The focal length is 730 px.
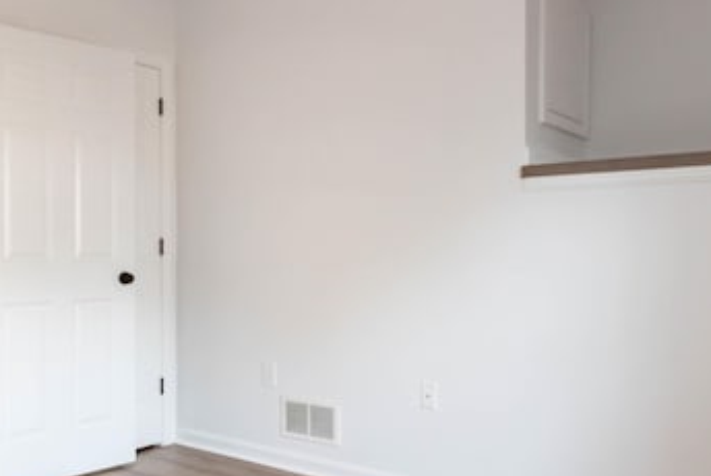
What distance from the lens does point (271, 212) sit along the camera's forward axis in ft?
11.8

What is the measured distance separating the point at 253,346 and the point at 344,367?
56 centimetres

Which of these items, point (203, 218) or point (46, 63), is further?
point (203, 218)

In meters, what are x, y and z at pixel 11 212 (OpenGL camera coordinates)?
(-1.50, 0.12, -3.17)

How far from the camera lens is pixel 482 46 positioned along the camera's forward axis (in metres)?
2.93

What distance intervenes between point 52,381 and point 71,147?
42.3 inches

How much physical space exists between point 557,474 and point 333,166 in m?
1.60

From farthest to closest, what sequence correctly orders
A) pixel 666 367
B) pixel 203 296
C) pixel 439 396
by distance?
pixel 203 296 → pixel 439 396 → pixel 666 367

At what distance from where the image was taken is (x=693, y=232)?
8.30 ft

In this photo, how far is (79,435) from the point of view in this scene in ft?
11.3

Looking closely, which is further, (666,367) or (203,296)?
(203,296)

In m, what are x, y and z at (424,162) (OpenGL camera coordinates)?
(0.29, 0.32, -3.10)

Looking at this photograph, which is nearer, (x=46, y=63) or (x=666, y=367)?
(x=666, y=367)

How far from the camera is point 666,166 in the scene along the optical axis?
8.38ft

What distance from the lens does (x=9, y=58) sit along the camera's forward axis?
3.14m

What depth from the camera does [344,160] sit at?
11.0ft

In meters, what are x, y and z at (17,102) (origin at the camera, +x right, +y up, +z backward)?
(-1.49, 0.60, -3.18)

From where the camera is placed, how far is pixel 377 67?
3.24 meters

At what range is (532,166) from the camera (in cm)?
282

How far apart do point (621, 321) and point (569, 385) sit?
1.02ft

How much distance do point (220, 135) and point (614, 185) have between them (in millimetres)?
2045

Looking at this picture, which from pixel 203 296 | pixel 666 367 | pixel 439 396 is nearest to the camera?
pixel 666 367

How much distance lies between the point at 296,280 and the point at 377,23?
125cm
